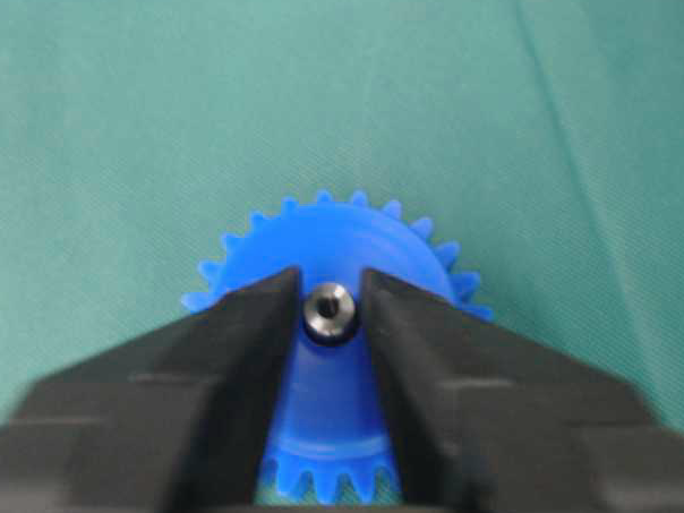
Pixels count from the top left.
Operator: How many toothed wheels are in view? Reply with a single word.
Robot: One
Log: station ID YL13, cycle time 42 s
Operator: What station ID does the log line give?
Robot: The station ID is YL13.
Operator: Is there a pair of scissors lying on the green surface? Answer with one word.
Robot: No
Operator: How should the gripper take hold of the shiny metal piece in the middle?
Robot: Close the fingers gently on its opposite sides and keep it upright so it doesn't slip.
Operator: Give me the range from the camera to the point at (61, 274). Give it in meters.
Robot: Maybe 0.224 metres.
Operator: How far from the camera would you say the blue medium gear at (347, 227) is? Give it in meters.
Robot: Somewhere near 0.179 metres.
